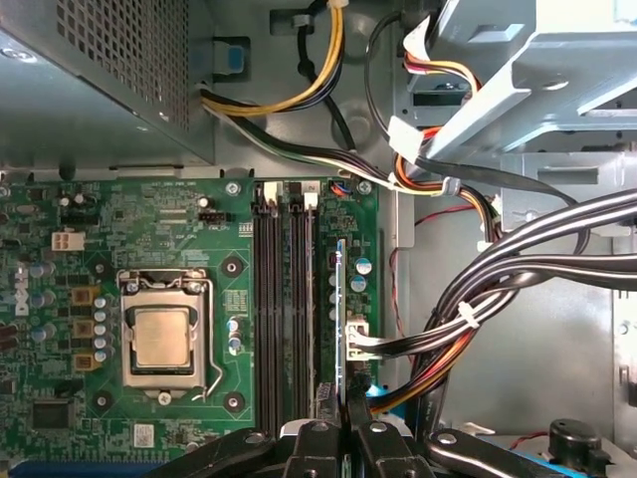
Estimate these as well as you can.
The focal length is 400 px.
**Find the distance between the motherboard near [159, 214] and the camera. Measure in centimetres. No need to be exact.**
22 cm

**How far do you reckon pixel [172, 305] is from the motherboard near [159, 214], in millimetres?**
51 mm

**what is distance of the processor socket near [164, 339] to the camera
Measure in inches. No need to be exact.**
8 in

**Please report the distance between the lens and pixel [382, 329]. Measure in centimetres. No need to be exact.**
23 cm

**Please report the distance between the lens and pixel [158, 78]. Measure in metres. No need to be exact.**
0.16 m

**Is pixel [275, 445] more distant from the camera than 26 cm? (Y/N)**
N

